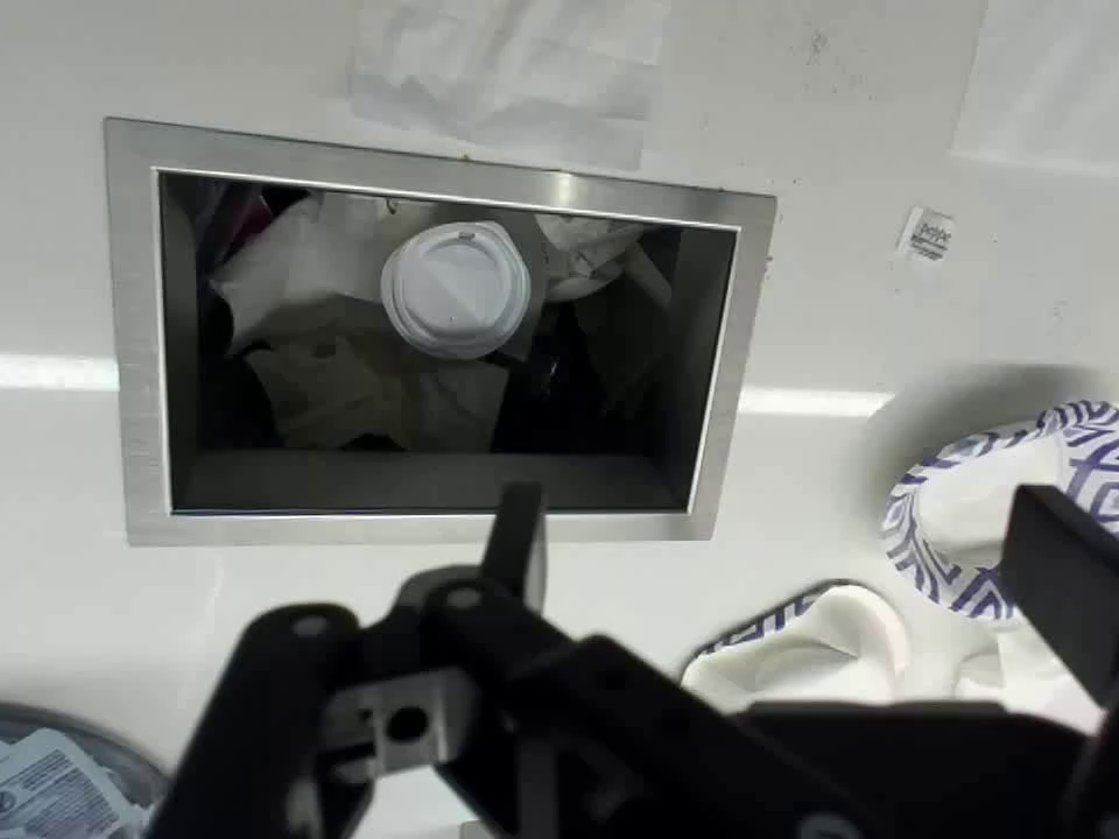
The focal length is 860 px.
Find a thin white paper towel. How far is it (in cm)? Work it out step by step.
Position in the image: (515, 73)
Edge pixels: (356, 50), (659, 86)
Apparent span = √((659 - 356)² + (86 - 50)²) = 305 px
Physical span ≈ 12.9 cm
Depth = focal length · physical span / apparent span = 860 · 12.9 / 305 = 36.4 cm
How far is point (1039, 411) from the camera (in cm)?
51.3
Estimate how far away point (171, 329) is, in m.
0.379
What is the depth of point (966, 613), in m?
0.515
